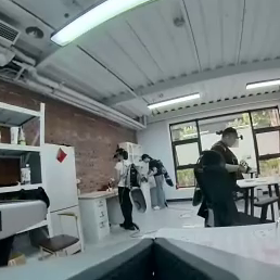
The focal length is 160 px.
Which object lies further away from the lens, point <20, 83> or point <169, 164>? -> Point <169, 164>
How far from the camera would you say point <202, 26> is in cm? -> 201 centimetres
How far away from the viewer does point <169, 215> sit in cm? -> 349 centimetres
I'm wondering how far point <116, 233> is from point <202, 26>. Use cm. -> 367 centimetres
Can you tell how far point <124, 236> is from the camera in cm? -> 258 centimetres
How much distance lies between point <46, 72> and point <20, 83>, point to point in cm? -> 61 centimetres
